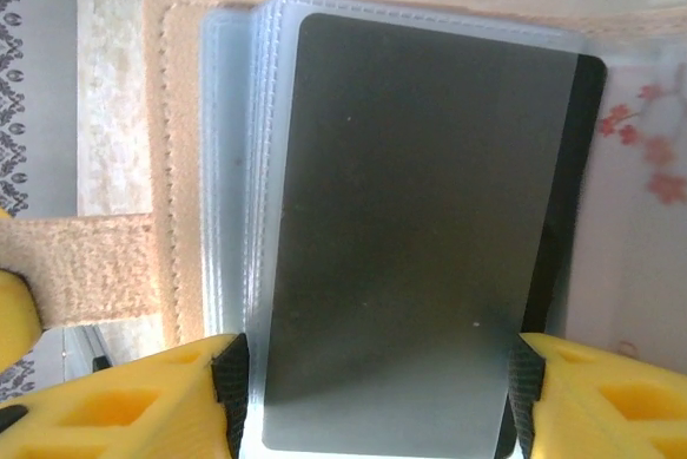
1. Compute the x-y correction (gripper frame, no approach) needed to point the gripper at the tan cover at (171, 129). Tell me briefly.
Shift 0.038 m to the left and 0.045 m up.
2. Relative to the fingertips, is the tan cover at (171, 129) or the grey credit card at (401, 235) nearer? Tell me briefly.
It would be the grey credit card.
